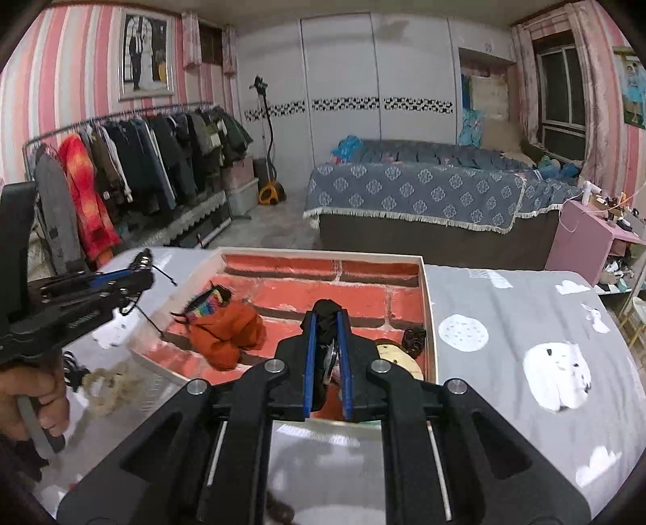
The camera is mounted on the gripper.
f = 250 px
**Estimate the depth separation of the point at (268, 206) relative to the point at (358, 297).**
8.9 ft.

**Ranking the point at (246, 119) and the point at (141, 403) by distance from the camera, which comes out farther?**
The point at (246, 119).

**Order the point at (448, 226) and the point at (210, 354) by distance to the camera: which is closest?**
The point at (210, 354).

